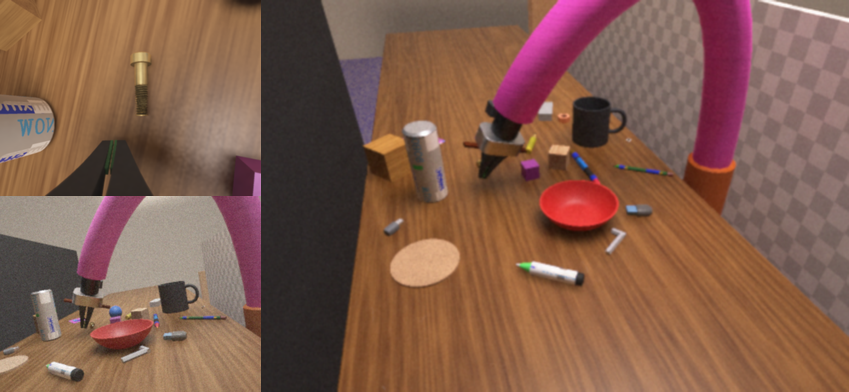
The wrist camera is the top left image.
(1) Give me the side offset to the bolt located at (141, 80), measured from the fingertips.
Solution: 19 mm right
